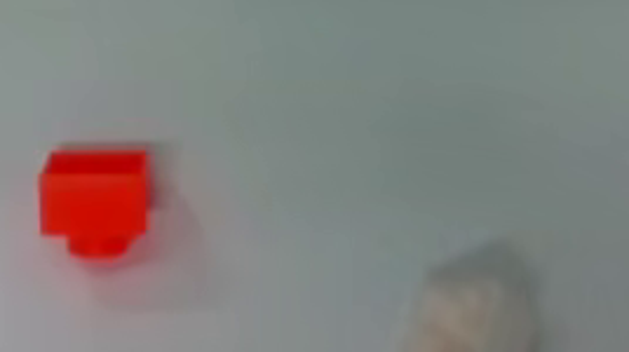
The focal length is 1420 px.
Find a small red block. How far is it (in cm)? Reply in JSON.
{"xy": [92, 188], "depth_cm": 20.6}
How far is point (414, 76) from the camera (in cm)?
22.9
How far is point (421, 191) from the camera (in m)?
0.220
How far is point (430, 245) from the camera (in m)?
0.216
